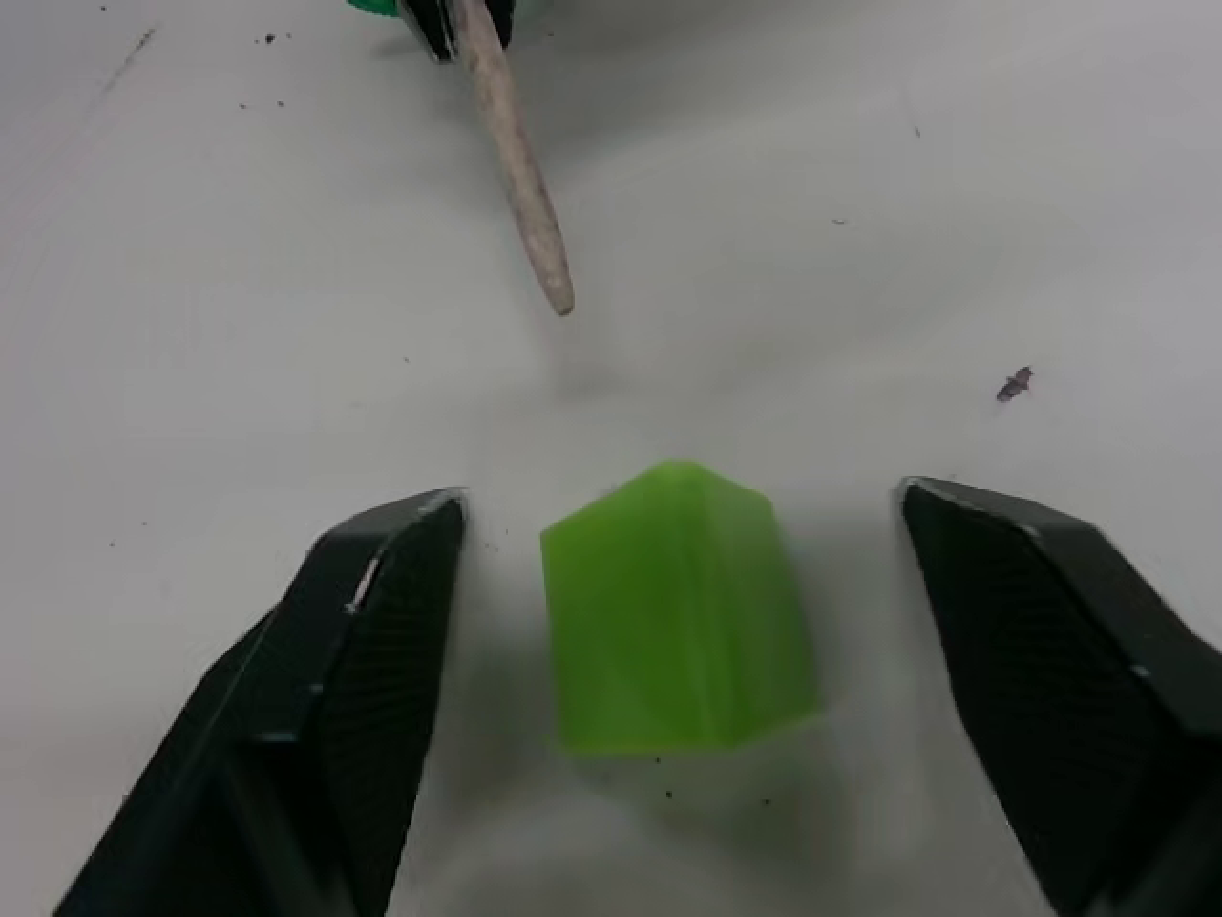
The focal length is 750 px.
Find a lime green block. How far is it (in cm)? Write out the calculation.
Pixel: (680, 640)
Edge pixels: (663, 465), (691, 748)
Size in the image = √((691 − 663)² + (748 − 465)²) = 284 px
True size ≈ 3.0 cm
Distance = focal length × true size / size in the image = 750 × 3.0 / 284 = 7.9 cm
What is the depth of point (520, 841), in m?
0.09
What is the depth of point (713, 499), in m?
0.08
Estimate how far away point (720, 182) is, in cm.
11.9
